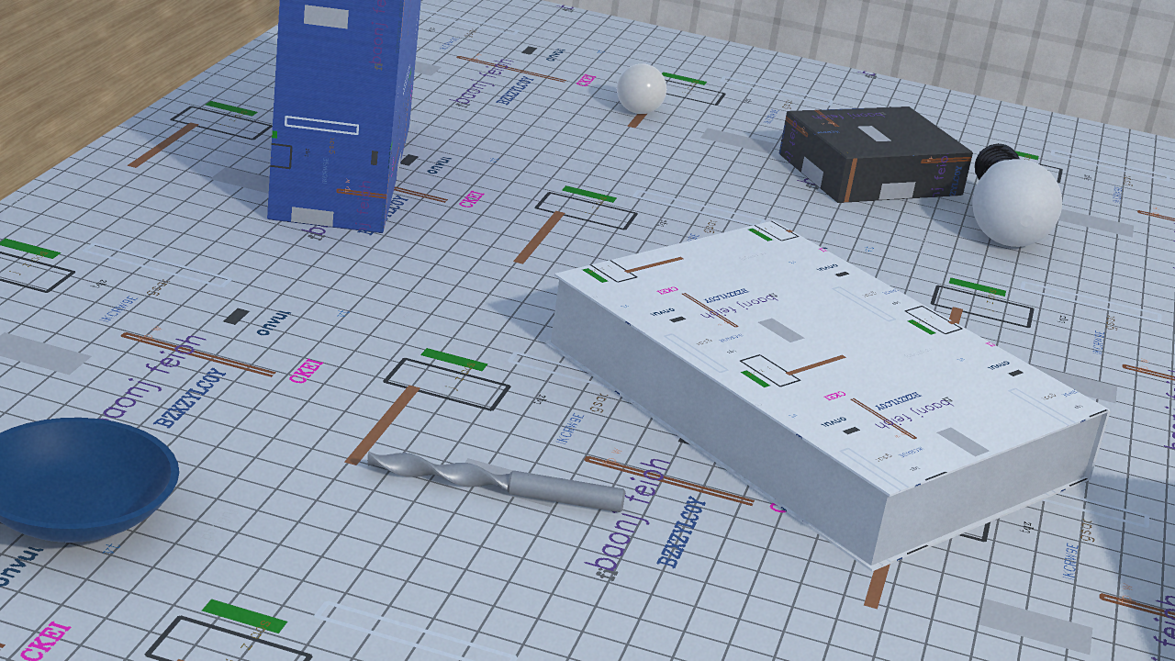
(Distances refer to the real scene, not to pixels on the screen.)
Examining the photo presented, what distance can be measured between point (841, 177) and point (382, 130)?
274 millimetres

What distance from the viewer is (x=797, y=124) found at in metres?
1.101

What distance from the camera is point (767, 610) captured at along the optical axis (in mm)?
711

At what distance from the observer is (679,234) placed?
1003mm

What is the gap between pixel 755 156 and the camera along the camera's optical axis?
1115 millimetres

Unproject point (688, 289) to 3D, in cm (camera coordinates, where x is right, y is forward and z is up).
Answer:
(4.6, 86.3, 1.8)

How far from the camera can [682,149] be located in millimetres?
1111

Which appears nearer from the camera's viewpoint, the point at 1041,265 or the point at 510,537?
the point at 510,537

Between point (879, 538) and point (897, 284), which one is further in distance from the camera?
point (897, 284)

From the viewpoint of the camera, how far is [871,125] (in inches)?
43.55

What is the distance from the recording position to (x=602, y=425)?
817 millimetres

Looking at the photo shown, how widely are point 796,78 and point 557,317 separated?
43.8cm

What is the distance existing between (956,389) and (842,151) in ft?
0.926

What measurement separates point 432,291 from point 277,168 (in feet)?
0.345

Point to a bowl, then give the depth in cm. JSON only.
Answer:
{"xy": [82, 478], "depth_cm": 72.3}

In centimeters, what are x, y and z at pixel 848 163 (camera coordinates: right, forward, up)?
(14.4, 105.8, 9.2)

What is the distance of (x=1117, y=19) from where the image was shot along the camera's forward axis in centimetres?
137.9

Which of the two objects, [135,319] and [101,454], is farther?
[135,319]
